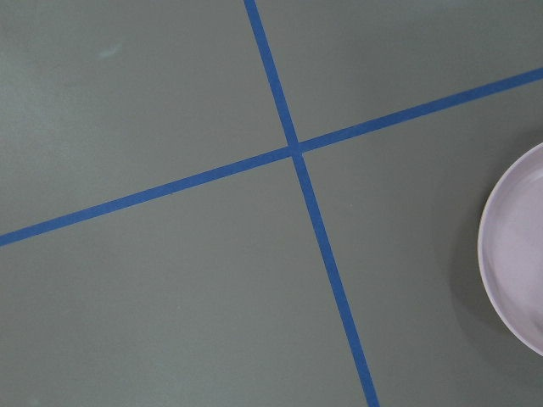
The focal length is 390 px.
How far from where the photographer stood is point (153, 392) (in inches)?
14.48

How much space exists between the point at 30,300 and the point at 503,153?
1.514ft

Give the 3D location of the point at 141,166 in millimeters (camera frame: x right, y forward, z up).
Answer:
(-123, 373, 37)

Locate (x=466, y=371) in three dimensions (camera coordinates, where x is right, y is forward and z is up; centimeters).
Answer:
(17.4, 35.1, -14.9)

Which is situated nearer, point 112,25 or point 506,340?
point 506,340

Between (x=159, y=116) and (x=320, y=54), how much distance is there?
162 mm

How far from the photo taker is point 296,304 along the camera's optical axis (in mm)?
361

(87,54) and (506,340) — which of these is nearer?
(506,340)

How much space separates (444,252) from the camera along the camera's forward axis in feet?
1.16

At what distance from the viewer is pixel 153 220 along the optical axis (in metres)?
0.37

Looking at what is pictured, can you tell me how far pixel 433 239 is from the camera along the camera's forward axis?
0.35 meters

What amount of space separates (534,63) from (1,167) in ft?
1.67

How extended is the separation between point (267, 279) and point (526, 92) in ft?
0.95

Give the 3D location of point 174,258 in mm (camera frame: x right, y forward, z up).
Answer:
(-91, 369, -50)

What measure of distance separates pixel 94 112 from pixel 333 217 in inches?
9.79

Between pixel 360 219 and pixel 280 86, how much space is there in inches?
5.67

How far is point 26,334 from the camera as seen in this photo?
14.83 inches

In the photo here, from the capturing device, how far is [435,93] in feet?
1.18

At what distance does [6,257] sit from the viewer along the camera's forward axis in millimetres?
380

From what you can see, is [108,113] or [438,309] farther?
[108,113]

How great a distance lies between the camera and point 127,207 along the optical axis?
373mm
